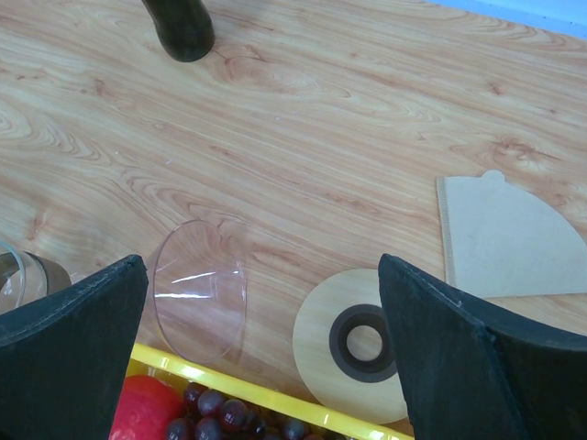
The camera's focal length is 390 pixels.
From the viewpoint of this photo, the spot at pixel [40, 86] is 46 centimeters away.
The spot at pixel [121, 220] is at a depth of 40 centimeters.
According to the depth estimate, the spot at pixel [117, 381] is 12 centimeters from the camera.
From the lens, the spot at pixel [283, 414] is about 29 centimeters away.
